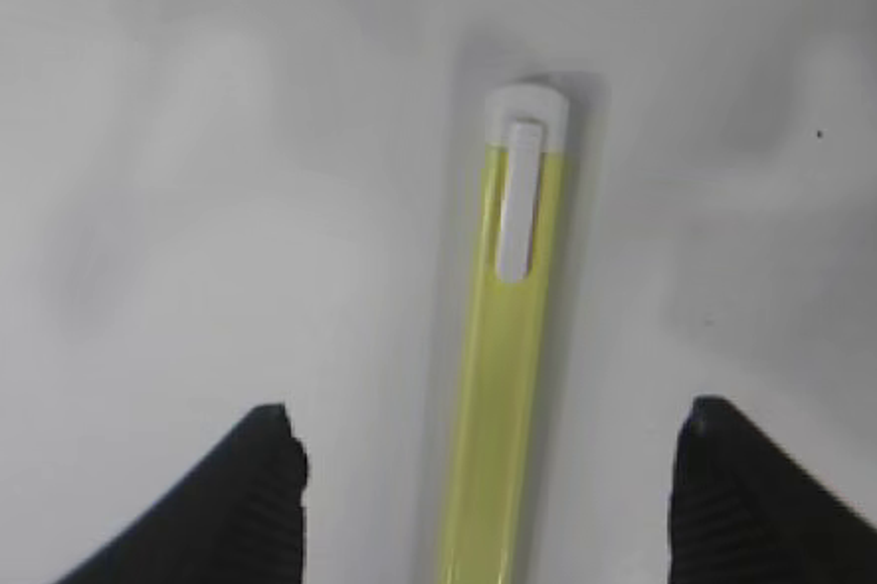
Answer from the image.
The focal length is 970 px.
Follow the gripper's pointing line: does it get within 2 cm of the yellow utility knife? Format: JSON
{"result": false}
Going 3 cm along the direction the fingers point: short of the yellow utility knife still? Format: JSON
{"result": true}
